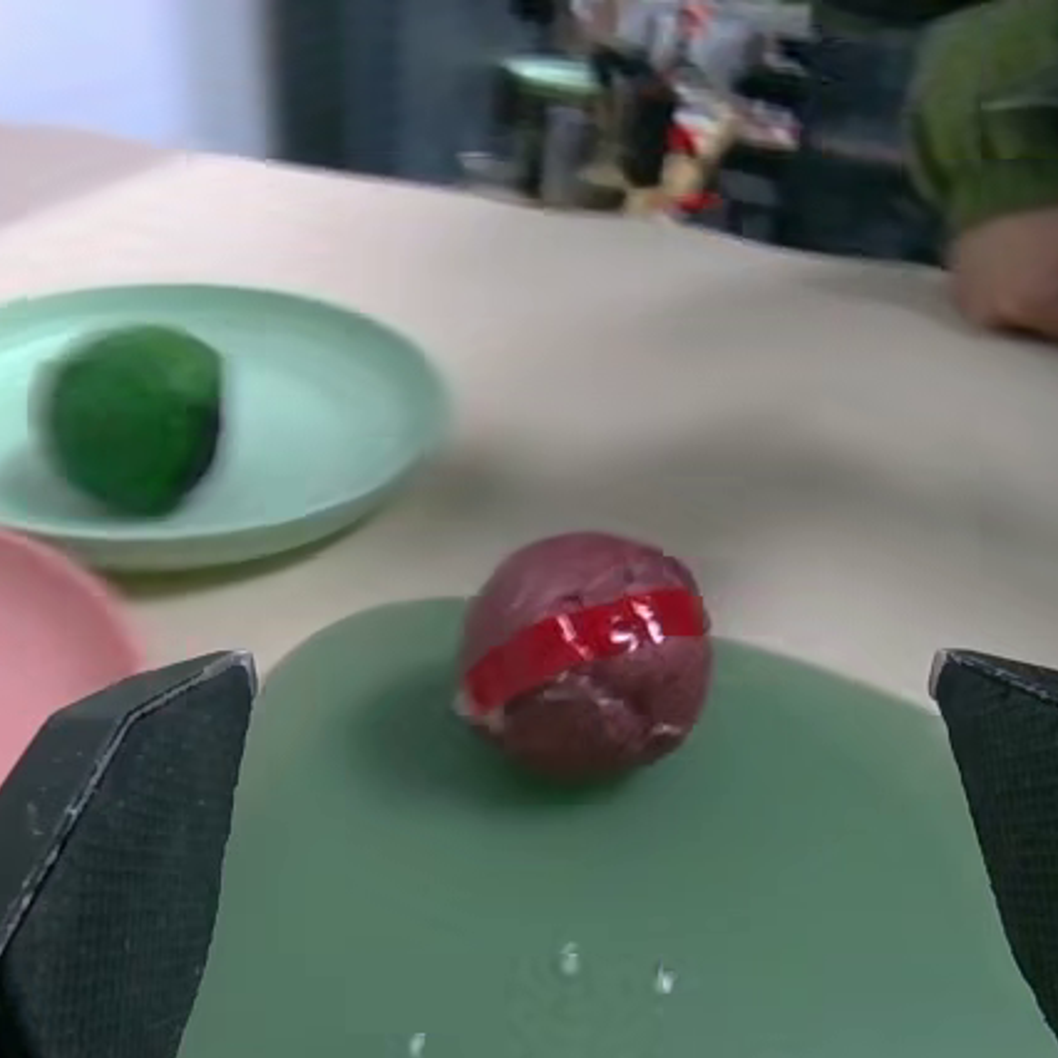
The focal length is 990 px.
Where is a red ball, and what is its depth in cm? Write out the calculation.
Position in the image: (607, 714)
Opposite edges: (460, 656), (711, 656)
Size in the image = 711 - 460 = 251 px
Actual size ≈ 5.6 cm
Depth = focal length · actual size / size in the image = 990 · 5.6 / 251 = 22.1 cm
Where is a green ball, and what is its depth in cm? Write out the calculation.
Position in the image: (132, 398)
Opposite edges: (38, 420), (222, 420)
Size in the image = 222 - 38 = 184 px
Actual size ≈ 5.5 cm
Depth = focal length · actual size / size in the image = 990 · 5.5 / 184 = 29.6 cm
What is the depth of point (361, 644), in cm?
27.1
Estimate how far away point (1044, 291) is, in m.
0.50
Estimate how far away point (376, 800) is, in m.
0.23
